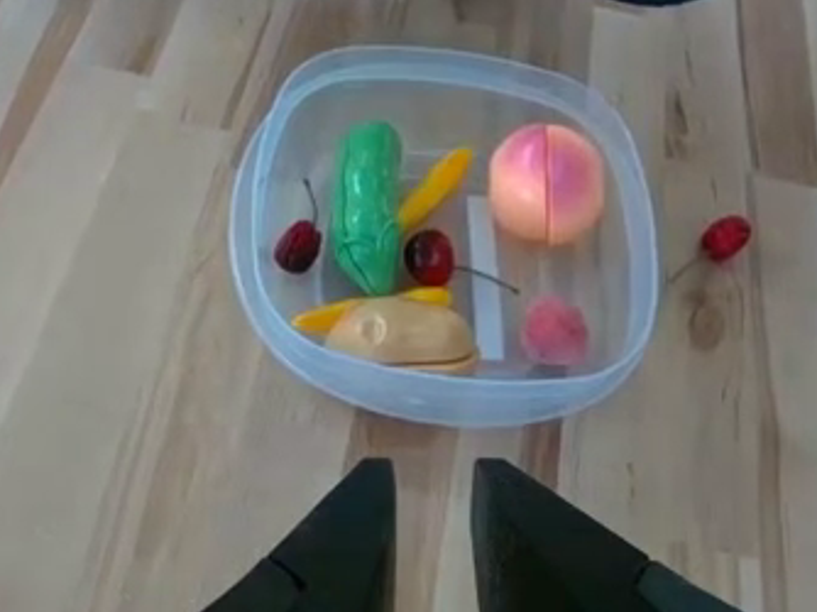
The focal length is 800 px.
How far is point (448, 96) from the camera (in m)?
0.359
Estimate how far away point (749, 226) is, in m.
0.398
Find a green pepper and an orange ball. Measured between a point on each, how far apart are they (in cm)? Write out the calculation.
Green pepper: pixel (365, 233), depth ≈ 32.8 cm
Orange ball: pixel (546, 162), depth ≈ 33.8 cm
Offset across the image ≈ 8.3 cm
Depth offset = 33.8 − 32.8 = 1.0 cm
Total distance = √(offset across the image² + depth offset²) = √(8.3² + 1.0²) = 8.4 cm
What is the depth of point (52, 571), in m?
0.284
